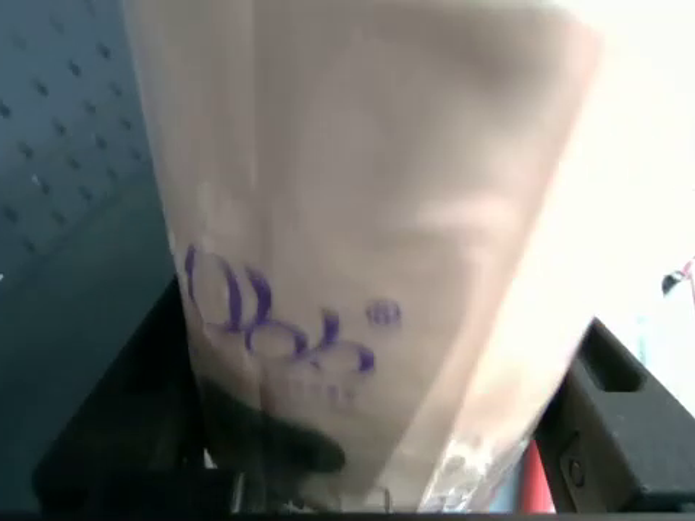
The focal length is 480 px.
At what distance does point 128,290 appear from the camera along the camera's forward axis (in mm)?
290

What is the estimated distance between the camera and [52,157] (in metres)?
0.299

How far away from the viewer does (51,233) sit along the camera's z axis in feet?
1.003

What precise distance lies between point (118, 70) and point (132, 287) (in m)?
0.163

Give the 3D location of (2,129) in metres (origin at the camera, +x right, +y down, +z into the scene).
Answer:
(-0.201, -0.077, 0.267)

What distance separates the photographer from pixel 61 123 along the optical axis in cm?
30.1

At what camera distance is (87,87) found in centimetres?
31.4

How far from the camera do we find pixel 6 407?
233 mm

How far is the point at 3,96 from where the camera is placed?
26.4 cm

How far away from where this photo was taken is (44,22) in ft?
0.912

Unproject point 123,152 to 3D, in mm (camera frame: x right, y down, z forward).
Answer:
(-170, -82, 353)

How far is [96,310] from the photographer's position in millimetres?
276

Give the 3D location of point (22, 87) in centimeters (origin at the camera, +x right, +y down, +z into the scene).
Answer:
(-19.4, -10.3, 27.3)
